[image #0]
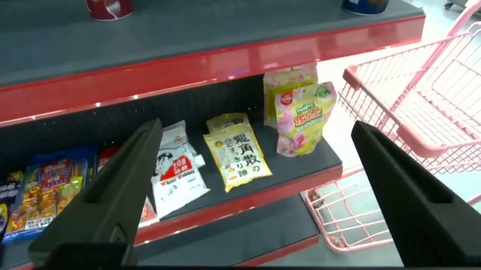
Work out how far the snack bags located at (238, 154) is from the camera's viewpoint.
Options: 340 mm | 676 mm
676 mm
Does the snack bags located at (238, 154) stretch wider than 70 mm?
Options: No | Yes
Yes
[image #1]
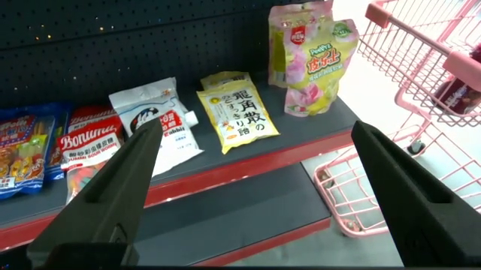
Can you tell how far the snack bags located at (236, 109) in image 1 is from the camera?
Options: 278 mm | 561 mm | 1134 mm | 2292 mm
561 mm
